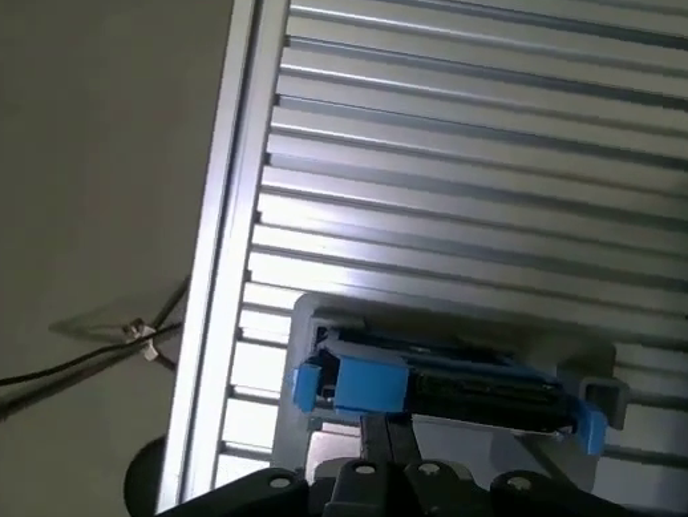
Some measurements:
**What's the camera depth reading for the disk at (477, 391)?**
19.9 cm

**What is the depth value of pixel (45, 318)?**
119.1 cm

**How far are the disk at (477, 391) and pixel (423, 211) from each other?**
17.6 cm

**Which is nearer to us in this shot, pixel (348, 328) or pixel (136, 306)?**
Pixel (348, 328)

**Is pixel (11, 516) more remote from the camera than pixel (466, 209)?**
Yes

